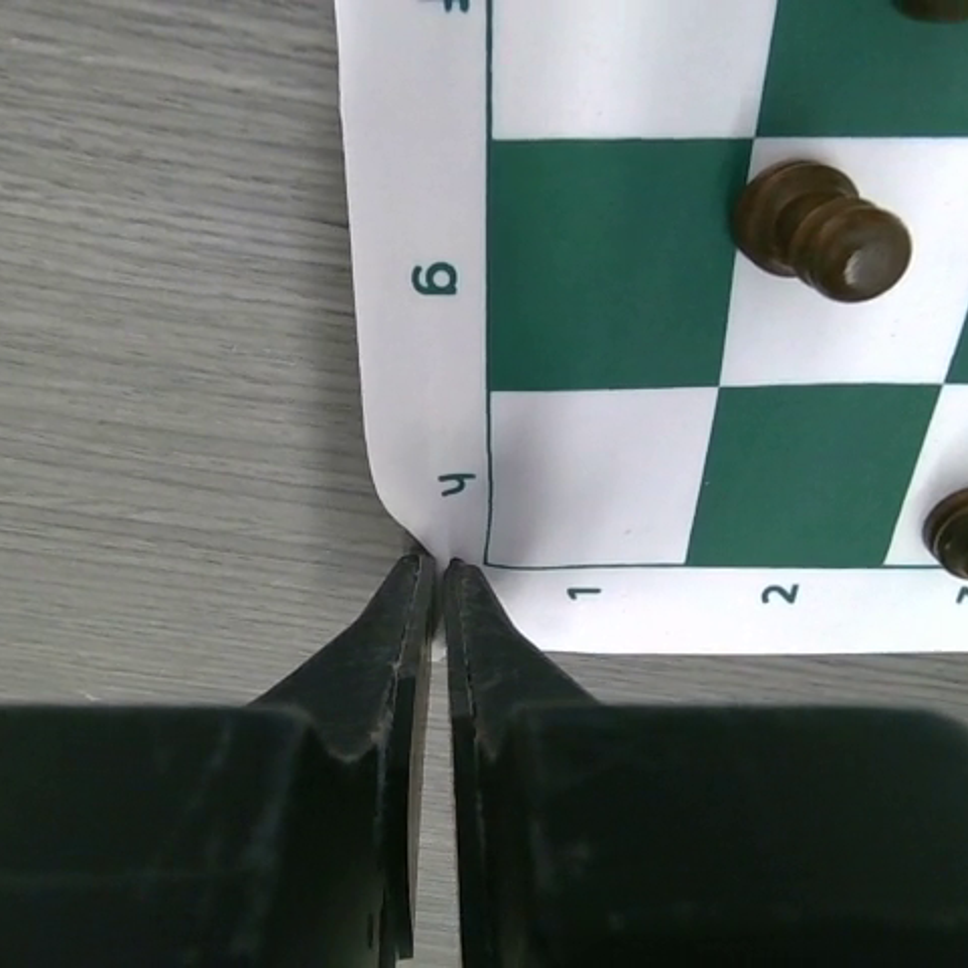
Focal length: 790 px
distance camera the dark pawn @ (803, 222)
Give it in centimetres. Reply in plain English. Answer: The z-distance from the camera to the dark pawn @ (803, 222) is 10.7 centimetres.
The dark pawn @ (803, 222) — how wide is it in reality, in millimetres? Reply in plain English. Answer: The dark pawn @ (803, 222) is approximately 16 millimetres in width.
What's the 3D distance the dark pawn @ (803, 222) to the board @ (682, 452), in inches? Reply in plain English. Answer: The distance from the dark pawn @ (803, 222) to the board @ (682, 452) is 1.7 inches.
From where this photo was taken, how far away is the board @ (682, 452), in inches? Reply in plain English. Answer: The board @ (682, 452) lies at roughly 5.3 inches from the camera.
